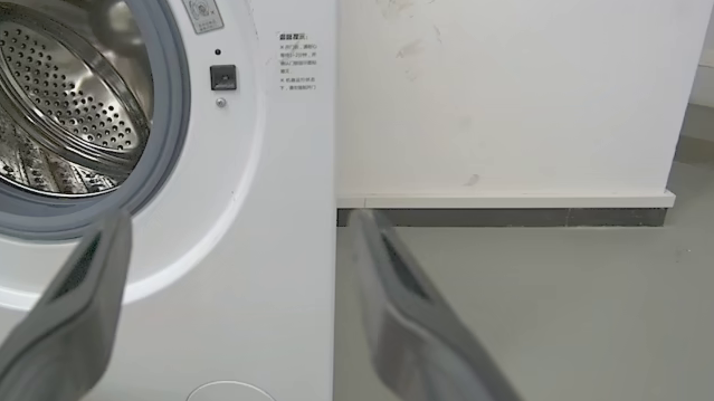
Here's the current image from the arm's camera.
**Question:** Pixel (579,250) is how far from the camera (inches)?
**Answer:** 45.5

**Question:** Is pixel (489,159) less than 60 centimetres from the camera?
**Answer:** No.

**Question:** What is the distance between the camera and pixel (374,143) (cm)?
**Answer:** 113.1

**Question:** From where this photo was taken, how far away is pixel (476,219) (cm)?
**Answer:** 122.2

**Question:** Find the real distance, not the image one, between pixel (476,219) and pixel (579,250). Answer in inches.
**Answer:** 7.5

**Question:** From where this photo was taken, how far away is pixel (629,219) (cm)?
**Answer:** 123.4

